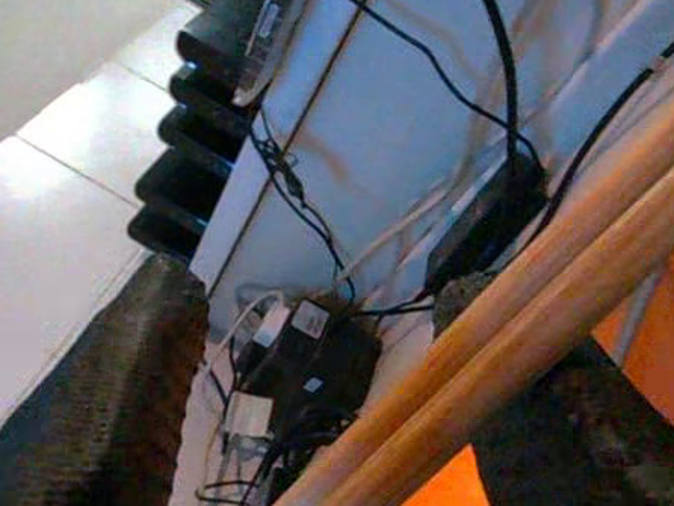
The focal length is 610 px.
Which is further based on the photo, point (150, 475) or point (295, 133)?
point (295, 133)

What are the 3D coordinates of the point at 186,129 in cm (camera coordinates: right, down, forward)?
(-16.6, -13.7, 65.4)

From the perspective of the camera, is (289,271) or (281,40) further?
(289,271)

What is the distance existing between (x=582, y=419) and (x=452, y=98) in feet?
1.385

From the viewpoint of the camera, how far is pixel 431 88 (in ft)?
1.520

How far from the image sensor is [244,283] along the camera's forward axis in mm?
726

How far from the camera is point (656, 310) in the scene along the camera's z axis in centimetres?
19.7

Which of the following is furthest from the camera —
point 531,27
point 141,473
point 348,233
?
point 348,233

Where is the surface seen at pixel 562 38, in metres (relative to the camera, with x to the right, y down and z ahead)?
(0.152, -0.146, 0.421)

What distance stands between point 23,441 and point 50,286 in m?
0.783

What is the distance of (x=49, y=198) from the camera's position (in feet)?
2.737

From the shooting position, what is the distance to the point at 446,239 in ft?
1.767

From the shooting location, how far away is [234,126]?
619 mm

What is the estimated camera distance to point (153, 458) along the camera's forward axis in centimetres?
6.9

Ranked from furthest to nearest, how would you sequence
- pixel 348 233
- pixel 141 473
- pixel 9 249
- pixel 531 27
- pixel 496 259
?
pixel 9 249
pixel 348 233
pixel 496 259
pixel 531 27
pixel 141 473

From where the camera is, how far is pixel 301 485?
0.089 metres

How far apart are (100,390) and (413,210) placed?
502 millimetres

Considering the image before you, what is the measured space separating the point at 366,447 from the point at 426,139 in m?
0.438

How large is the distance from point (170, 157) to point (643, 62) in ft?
1.673

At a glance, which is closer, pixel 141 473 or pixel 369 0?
pixel 141 473

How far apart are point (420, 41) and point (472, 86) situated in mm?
51

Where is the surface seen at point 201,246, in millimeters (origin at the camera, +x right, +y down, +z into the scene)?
(-153, -7, 676)

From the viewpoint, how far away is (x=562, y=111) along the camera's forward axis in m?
0.450
